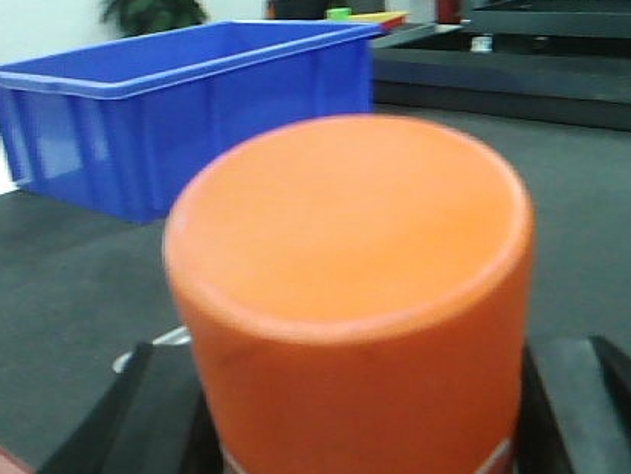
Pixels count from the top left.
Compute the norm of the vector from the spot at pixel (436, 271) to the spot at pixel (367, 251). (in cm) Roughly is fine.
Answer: 1
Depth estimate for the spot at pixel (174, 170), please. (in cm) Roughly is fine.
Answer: 94
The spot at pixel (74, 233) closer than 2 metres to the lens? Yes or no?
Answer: yes
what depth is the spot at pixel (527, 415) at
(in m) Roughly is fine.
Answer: 0.10
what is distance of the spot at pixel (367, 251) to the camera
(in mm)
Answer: 88
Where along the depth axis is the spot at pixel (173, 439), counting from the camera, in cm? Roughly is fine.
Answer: 9
